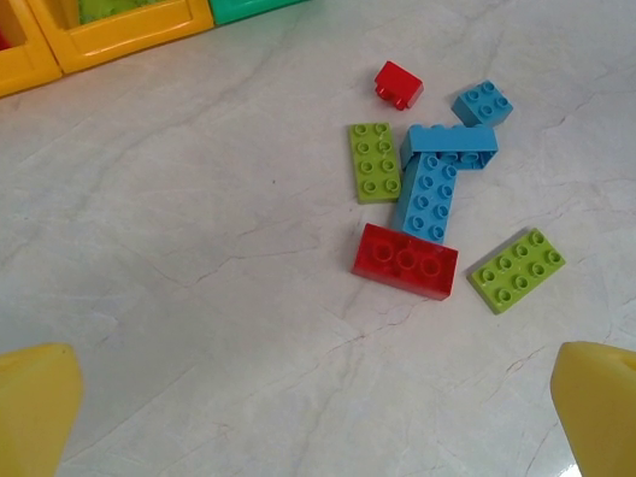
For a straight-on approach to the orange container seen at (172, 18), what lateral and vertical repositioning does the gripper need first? 108mm left, then 31mm up.
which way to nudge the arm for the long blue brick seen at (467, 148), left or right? Right.
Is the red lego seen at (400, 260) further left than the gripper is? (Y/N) N.
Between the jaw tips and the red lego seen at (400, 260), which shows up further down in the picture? The jaw tips.
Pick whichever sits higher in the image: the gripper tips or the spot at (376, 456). The gripper tips.
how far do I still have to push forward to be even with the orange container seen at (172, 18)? 318mm.
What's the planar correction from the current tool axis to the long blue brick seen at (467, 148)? 111mm right, then 49mm down.
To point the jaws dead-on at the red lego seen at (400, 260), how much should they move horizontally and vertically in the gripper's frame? 58mm right, then 106mm down.
